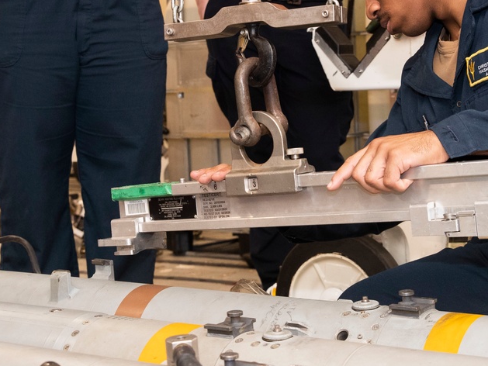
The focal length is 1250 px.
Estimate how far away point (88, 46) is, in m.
2.900
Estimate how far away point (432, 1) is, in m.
2.448
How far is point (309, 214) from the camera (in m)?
2.063
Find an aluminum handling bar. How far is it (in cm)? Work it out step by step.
Position in the image: (255, 15)
Endpoints: (165, 29), (344, 11)
Apparent size = √((344 - 165)² + (29 - 11)²) = 180 px
Actual size ≈ 29.9 cm
Depth = focal length · actual size / apparent size = 1250 · 29.9 / 180 = 207.6 cm
